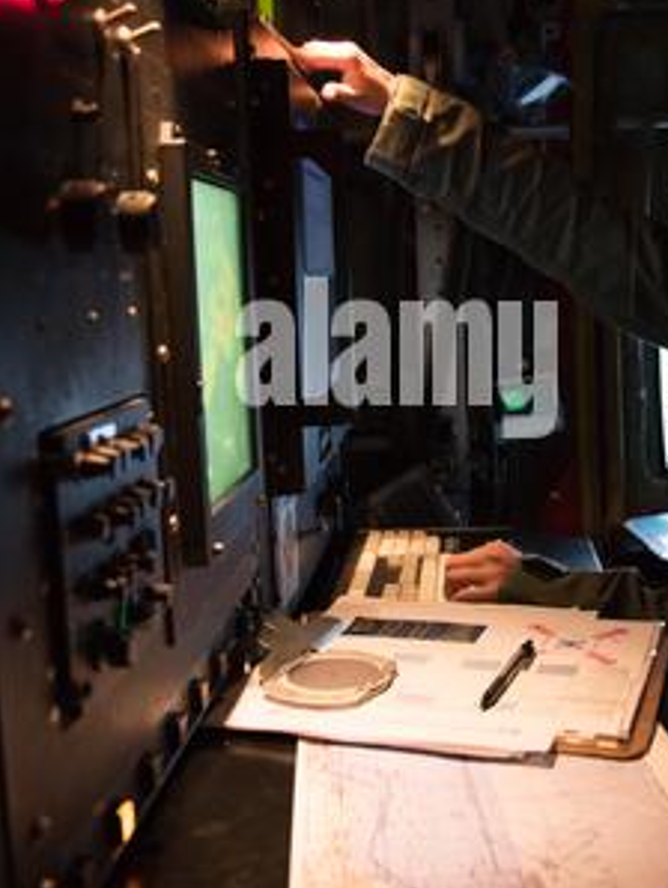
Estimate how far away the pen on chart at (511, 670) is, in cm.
116.8
